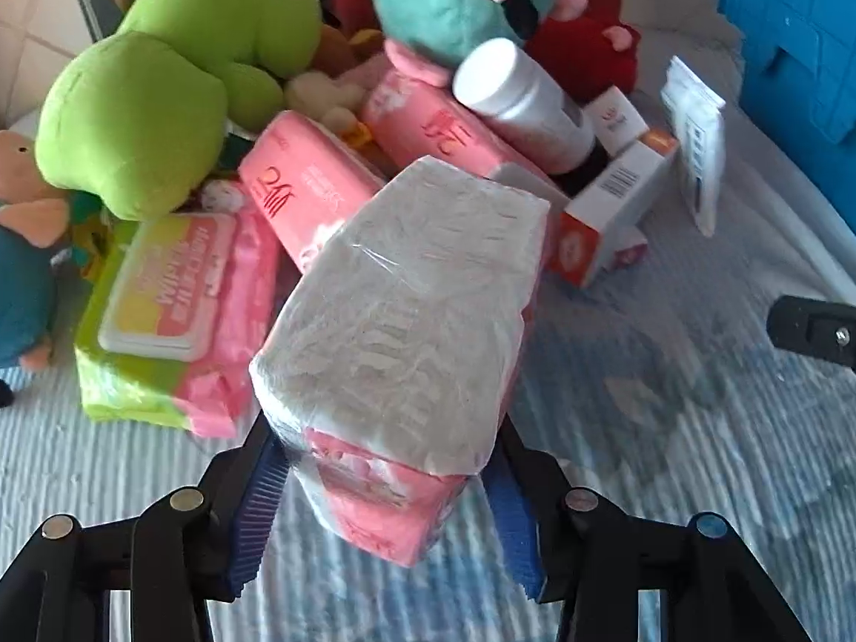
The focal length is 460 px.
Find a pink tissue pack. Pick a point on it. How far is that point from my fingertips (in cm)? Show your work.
Where the fingertips would meet: pixel (385, 411), depth ≈ 13.1 cm
Pink tissue pack: pixel (402, 320), depth ≈ 9.5 cm
Ahead = object depth − fingertip depth = 9.5 − 13.1 = -3.6 cm
Right of the fingertips ≈ 0.4 cm
Down from the fingertips ≈ -2.9 cm
Total distance = √(ahead² + right² + down²) = √((-3.6)² + 0.4² + (-2.9)²) = 4.6 cm
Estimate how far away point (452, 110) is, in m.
0.215
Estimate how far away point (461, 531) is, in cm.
17.7
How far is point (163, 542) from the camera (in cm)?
6.2
